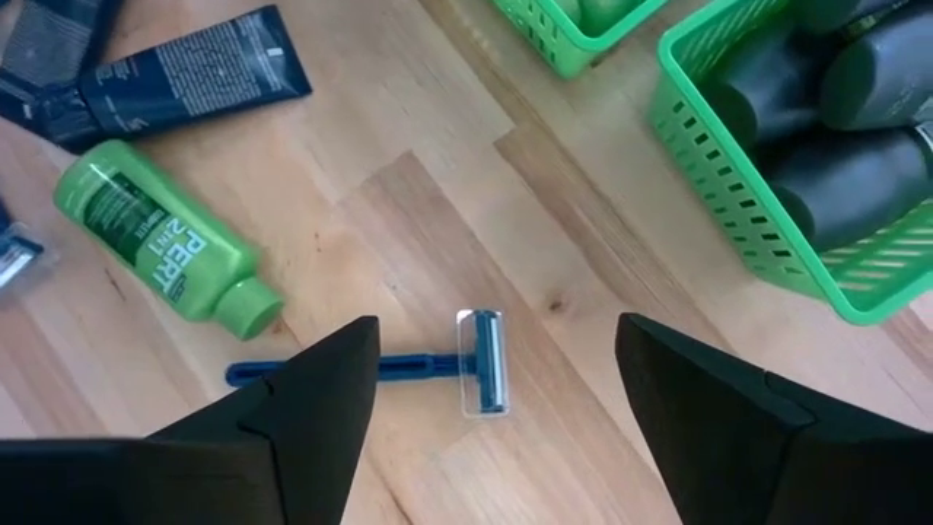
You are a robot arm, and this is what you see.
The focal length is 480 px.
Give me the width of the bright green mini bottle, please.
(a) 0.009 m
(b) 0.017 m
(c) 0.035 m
(c) 0.035 m
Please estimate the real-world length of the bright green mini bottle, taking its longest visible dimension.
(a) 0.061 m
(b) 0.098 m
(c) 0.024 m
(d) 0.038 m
(b) 0.098 m
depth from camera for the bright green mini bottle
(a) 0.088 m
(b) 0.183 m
(b) 0.183 m
